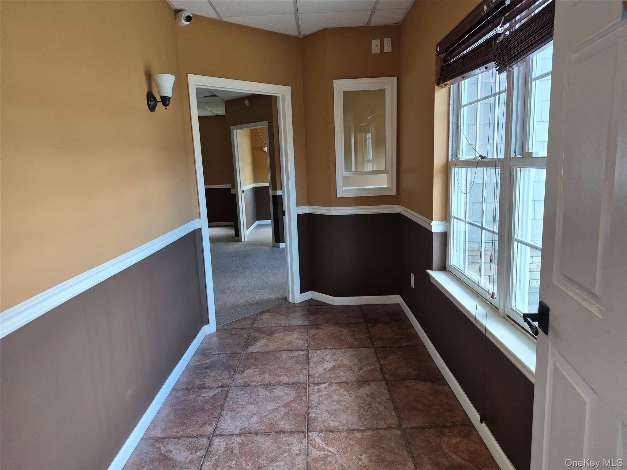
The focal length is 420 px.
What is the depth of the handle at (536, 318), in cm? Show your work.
Edge pixels: (540, 300), (535, 336)
Actual span ≈ 10.5 cm
Apparent span = √((540 - 535)² + (336 - 300)²) = 36 px
Distance = focal length · actual span / apparent span = 420 · 10.5 / 36 = 122.5 cm
